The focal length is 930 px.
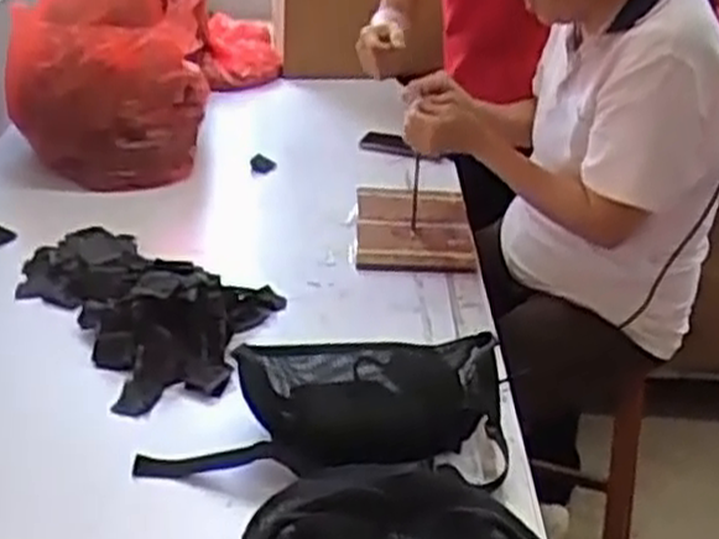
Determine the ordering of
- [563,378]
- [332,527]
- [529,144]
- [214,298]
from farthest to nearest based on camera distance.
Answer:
1. [529,144]
2. [563,378]
3. [214,298]
4. [332,527]

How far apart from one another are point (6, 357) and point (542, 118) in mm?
856

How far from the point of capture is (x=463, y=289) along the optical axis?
4.429 ft

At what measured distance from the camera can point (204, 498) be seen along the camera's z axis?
0.967m

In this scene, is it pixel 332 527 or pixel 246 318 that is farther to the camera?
pixel 246 318

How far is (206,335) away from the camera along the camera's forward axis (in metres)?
1.174

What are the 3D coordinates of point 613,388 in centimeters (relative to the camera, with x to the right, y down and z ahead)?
(39.6, 18.7, 146.4)

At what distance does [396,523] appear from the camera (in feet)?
2.768

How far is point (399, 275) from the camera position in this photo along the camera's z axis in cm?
139.0

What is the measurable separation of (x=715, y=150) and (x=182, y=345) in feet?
2.429

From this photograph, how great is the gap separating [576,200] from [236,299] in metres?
0.496

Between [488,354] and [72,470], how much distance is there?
1.587 ft

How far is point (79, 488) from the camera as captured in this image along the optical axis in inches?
39.86

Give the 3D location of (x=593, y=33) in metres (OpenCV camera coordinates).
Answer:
(0.328, -0.331, 1.315)

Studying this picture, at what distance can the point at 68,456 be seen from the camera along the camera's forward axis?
1.051 meters

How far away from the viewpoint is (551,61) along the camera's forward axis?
146.0 centimetres

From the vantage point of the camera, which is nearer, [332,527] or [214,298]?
[332,527]

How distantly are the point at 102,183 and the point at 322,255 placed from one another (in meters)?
0.427

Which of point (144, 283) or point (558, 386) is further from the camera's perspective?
point (558, 386)

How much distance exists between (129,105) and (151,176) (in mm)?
133

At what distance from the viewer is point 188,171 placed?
1.707 meters

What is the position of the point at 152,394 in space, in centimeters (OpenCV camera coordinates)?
(-24.2, 14.7, 108.9)

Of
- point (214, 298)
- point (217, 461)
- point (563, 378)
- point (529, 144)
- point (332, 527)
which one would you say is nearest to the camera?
point (332, 527)
